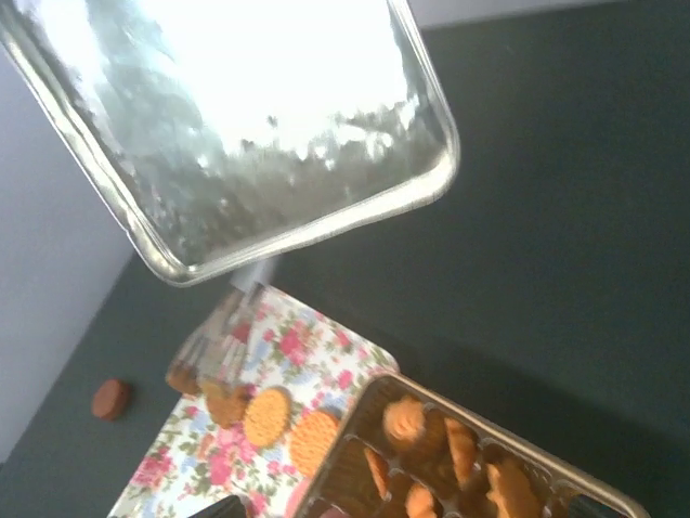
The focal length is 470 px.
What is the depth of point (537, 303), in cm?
33.6
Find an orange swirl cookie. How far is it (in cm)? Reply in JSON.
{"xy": [267, 415], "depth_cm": 39.9}
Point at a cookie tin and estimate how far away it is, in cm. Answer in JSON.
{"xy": [563, 486], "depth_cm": 23.2}
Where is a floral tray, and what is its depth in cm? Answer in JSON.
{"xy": [309, 355], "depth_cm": 41.5}
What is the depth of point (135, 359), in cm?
55.4
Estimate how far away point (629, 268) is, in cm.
31.4
